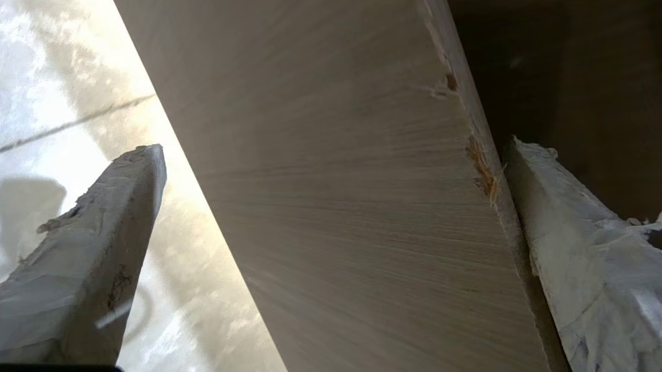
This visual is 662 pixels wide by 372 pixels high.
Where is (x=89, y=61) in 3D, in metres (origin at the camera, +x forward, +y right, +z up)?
(0.426, -0.249, 0.129)

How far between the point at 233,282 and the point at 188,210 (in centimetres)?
10.1

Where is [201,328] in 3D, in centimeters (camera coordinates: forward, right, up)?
(49.2, -15.1, -16.6)

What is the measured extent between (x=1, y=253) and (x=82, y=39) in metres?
0.228

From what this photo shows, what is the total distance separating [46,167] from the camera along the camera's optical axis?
0.413 meters

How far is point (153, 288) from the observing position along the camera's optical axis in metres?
0.465

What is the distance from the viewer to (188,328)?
19.09 inches

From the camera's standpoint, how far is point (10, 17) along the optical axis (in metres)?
0.393

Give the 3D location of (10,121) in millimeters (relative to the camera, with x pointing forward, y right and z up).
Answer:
(397, -313, 63)

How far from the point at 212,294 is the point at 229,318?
0.038 m

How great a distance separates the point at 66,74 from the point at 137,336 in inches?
11.37

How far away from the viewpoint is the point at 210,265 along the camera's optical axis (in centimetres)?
49.3

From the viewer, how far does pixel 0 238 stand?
397 mm

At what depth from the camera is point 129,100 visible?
0.445m

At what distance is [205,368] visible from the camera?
1.629 ft

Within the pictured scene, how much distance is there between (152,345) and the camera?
1.529 ft
